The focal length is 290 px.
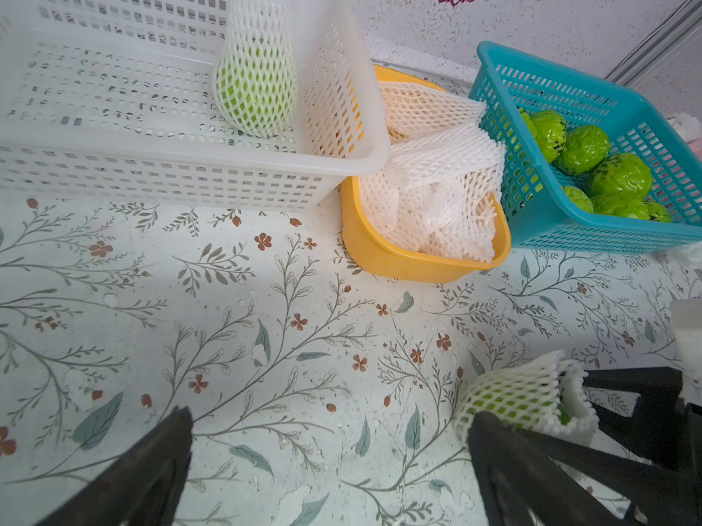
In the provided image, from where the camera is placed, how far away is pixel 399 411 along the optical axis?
247 mm

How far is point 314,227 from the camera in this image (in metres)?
0.295

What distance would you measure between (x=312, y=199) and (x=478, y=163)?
15.6cm

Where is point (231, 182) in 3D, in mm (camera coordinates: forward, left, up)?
(214, 89, 56)

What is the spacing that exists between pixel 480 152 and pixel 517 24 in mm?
409

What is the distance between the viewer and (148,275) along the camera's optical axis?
8.80 inches

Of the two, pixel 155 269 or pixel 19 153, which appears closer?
pixel 19 153

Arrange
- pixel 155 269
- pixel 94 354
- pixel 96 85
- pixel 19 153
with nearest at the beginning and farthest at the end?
pixel 19 153 < pixel 94 354 < pixel 155 269 < pixel 96 85

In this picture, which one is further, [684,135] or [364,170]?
[684,135]

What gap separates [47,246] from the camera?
20.7cm

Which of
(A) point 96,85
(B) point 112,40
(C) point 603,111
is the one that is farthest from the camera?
(C) point 603,111

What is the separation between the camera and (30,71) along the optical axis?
10.08 inches

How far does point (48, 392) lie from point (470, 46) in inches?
27.37

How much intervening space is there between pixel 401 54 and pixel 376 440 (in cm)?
55.4

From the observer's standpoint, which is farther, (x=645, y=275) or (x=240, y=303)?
(x=645, y=275)

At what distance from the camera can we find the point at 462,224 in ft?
0.885

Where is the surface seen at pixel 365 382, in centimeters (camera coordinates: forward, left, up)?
(24.7, -1.1, -9.3)

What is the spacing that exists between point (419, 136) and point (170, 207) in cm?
27.0

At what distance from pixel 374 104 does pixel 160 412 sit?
26.7 cm

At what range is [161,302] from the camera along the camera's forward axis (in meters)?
0.219

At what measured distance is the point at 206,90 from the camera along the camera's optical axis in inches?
12.70

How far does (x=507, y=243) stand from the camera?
0.285m

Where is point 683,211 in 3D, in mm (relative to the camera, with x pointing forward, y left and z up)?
(442, -467, 69)
